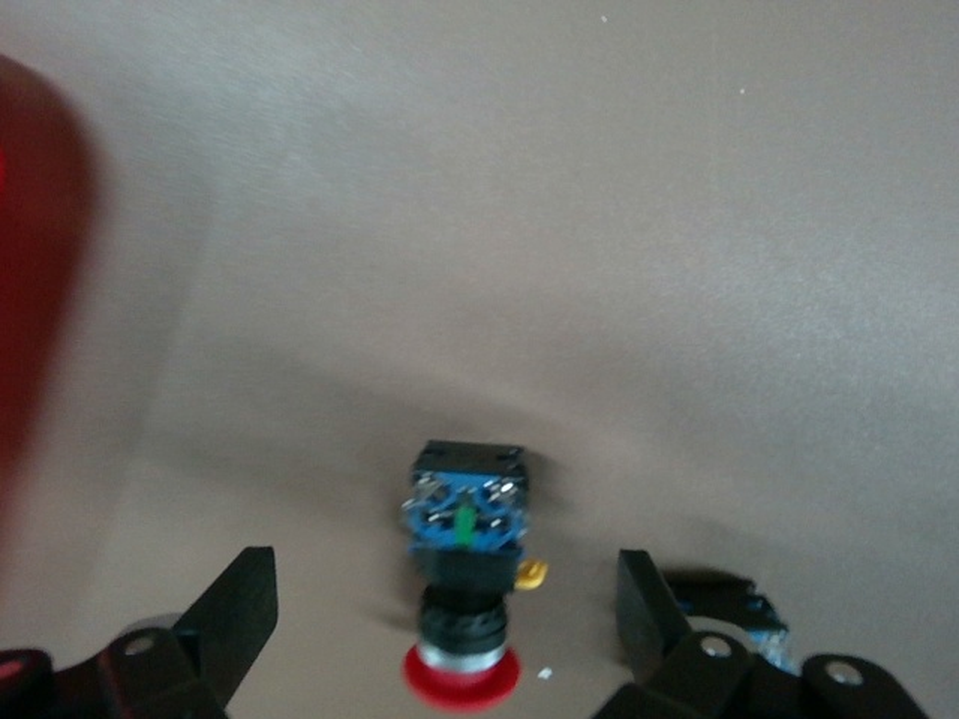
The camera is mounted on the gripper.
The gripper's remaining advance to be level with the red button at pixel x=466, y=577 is 8 mm.
